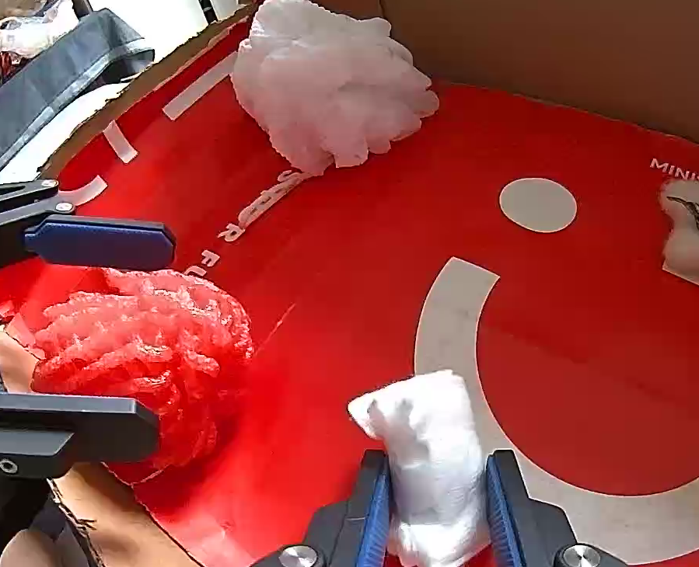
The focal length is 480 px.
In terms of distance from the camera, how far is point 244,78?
0.201 meters

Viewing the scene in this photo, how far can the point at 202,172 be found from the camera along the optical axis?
0.245m

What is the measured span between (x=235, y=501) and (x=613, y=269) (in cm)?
15.3

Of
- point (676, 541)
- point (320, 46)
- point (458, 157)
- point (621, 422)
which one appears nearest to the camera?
point (676, 541)

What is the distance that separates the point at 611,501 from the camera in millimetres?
108

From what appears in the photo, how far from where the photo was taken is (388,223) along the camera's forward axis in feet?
0.642

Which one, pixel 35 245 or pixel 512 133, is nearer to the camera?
pixel 35 245

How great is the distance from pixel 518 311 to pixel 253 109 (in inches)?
5.77

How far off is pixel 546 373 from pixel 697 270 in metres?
0.072

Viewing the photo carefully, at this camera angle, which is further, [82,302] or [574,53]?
[574,53]

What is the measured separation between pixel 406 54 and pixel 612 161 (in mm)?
105

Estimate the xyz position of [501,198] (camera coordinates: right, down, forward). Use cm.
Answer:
(6.1, -3.6, 18.8)

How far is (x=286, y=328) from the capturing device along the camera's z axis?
176 millimetres

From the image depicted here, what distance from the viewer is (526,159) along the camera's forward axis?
20.0 cm

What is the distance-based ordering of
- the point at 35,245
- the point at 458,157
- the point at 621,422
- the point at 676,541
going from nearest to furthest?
1. the point at 676,541
2. the point at 621,422
3. the point at 35,245
4. the point at 458,157

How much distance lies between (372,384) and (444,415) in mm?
46

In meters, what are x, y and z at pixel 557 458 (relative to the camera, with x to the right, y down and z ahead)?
(0.058, 0.049, 0.121)

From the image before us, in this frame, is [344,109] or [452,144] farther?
[452,144]

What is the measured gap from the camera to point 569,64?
200mm

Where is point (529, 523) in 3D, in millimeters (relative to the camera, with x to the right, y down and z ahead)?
(34, 46, 79)

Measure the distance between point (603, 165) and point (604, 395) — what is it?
0.111 m

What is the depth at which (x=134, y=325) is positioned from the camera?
0.409 feet

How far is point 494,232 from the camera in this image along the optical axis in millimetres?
178
